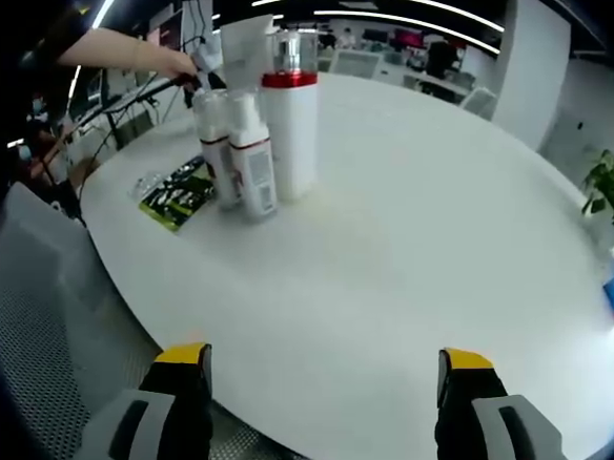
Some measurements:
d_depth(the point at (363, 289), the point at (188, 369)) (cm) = 9.5
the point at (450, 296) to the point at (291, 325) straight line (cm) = 13.5
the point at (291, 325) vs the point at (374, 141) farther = point at (374, 141)
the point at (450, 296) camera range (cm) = 15.5
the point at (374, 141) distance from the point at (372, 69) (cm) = 173.6
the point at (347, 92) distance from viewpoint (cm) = 59.8
